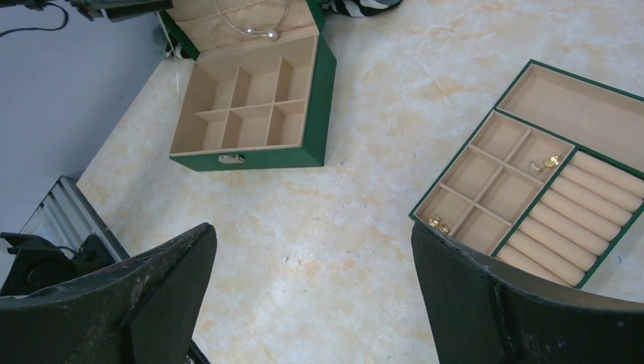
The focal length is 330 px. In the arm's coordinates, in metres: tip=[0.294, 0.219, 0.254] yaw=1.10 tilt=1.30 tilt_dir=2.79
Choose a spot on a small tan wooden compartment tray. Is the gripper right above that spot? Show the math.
Small tan wooden compartment tray: at (535, 195)
Going straight down, the gripper lands at: (404, 284)
Gap right in the image ≈ 0.136 m
Gap up in the image ≈ 0.074 m
Image right, in the arm's axes = (cos(yaw), sin(yaw)) = (cos(1.10), sin(1.10)) = (0.454, 0.891)
Image up, in the arm's axes = (-sin(yaw), cos(yaw)) = (-0.891, 0.454)
Move = gap right · image right + gap up · image up = 0.136 · (0.454, 0.891) + 0.074 · (-0.891, 0.454) = (-0.004, 0.155) m
Goal = tip + move = (0.294, 0.219) + (-0.004, 0.155) = (0.290, 0.374) m
Distance to move = √((-0.004)² + 0.155²) = 0.155 m
Lined up (within 0.02 m)? 0.155 ≥ 0.02, so no
